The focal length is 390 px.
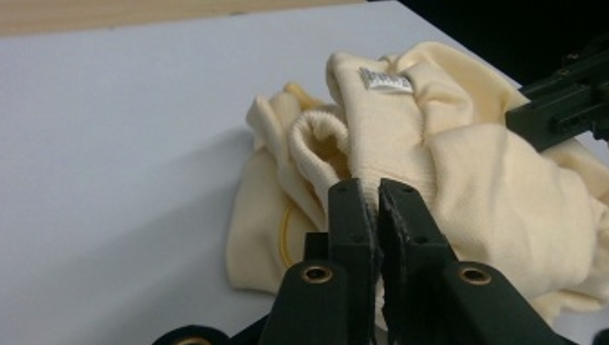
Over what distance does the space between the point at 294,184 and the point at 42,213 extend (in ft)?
0.338

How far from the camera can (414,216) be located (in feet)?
0.284

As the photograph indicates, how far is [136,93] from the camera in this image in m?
0.237

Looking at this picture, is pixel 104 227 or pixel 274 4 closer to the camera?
pixel 104 227

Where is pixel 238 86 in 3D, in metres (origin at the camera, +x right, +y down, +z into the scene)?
(-0.044, -0.058, 0.275)

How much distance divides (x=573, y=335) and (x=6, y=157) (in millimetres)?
301

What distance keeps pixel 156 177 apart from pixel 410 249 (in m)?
0.153

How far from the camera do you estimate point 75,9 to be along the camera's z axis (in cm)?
31.3

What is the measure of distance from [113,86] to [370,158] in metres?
0.172

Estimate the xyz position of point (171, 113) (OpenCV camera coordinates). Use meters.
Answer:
(-0.076, -0.033, 0.233)

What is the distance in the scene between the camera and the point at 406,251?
0.076 meters

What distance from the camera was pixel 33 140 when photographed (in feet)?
0.626

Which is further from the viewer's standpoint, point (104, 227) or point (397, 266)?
point (104, 227)

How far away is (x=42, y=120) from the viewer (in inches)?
7.89

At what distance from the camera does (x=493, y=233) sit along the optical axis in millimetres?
120

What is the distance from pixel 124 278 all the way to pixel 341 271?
0.384 feet

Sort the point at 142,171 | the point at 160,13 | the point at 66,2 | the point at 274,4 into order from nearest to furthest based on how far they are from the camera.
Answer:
the point at 142,171, the point at 66,2, the point at 160,13, the point at 274,4

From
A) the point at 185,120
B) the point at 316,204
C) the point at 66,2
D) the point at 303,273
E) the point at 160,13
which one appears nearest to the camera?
the point at 303,273

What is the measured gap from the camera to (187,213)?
188 mm

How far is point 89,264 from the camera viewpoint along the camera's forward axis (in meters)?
0.157

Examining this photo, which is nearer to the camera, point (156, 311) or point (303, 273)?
point (303, 273)

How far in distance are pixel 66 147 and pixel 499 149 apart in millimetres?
191

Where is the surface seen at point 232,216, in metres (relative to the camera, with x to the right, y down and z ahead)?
(-0.032, 0.020, 0.179)
